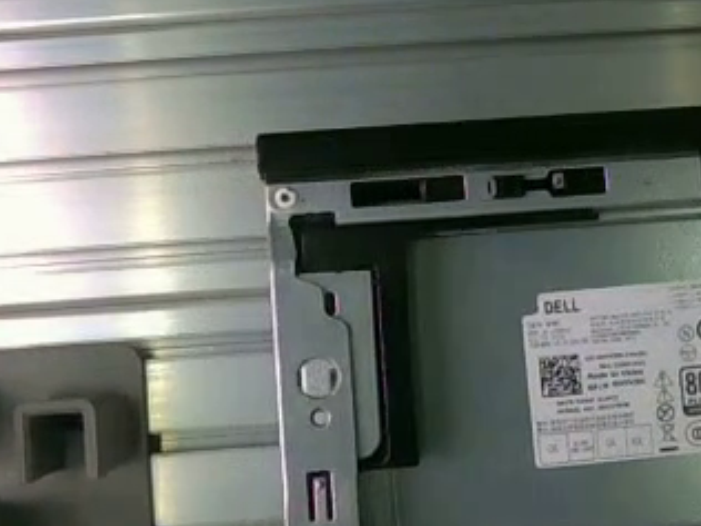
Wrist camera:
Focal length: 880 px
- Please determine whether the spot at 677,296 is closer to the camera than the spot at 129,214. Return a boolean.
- True
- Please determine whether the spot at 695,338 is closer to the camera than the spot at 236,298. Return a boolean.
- True
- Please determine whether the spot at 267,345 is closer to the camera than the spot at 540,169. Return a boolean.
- False
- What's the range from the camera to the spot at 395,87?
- 0.379 meters
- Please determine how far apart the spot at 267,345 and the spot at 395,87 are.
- 0.123 meters
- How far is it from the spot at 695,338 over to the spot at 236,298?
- 0.206 meters
